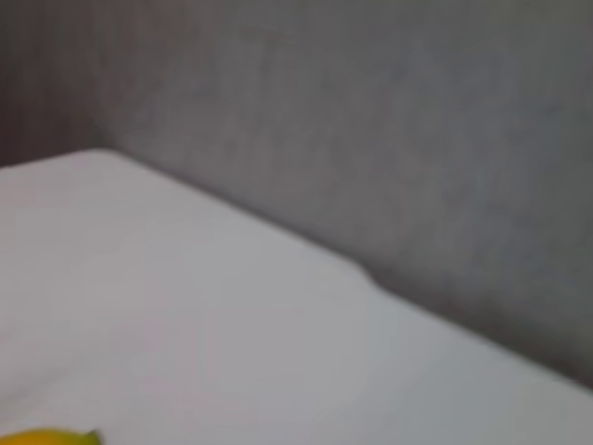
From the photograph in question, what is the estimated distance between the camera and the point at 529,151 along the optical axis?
1.810 ft

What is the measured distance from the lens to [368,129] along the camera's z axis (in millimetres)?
643

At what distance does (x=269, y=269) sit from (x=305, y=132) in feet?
0.46

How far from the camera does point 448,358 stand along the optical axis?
22.64 inches

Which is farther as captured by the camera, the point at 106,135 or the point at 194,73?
the point at 106,135

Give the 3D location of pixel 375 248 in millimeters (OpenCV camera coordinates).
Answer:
(76, 26, 670)

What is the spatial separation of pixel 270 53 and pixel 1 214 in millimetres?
312

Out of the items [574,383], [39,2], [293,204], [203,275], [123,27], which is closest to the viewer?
[574,383]

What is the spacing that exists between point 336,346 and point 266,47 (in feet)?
1.02

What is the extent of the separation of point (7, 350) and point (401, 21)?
40.6 cm

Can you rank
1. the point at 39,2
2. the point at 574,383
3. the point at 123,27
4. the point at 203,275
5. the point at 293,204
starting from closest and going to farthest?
the point at 574,383 → the point at 203,275 → the point at 293,204 → the point at 123,27 → the point at 39,2

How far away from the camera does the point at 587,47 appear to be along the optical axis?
506 millimetres

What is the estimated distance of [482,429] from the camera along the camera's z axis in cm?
49.8

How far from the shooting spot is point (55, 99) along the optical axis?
939mm

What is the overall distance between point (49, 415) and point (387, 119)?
0.37m

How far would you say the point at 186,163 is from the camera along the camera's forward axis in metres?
0.81

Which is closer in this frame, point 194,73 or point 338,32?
point 338,32

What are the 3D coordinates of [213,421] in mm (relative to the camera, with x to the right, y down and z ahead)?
(-55, 131, 462)

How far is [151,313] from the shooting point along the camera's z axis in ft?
1.88

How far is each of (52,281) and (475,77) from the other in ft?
1.28

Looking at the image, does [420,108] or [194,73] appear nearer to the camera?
[420,108]

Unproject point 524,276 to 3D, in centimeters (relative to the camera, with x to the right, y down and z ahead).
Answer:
(19.1, 4.5, 58.0)

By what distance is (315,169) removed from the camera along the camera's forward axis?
694 millimetres
